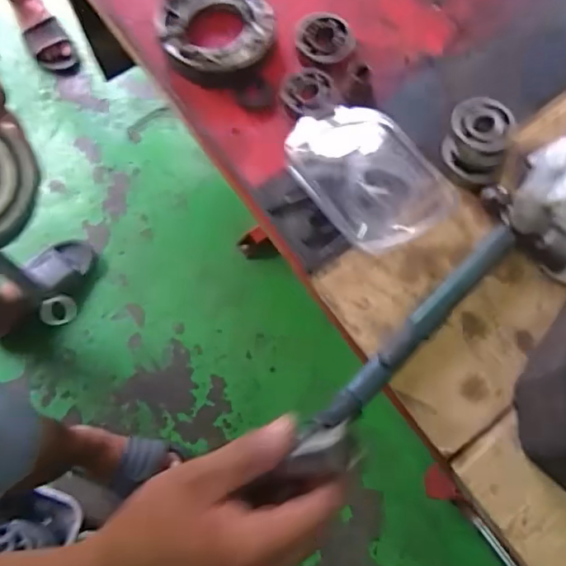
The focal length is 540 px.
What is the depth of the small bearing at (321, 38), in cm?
57.6
